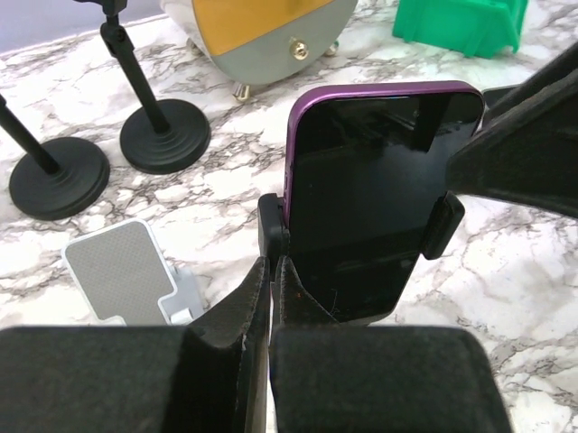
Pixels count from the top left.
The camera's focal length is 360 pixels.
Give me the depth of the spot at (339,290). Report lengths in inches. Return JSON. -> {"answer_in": 7.1}
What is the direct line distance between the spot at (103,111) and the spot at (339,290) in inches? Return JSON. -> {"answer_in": 17.6}
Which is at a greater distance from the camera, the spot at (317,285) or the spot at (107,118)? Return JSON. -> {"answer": "spot at (107,118)"}
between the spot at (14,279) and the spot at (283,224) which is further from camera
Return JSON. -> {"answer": "spot at (14,279)"}
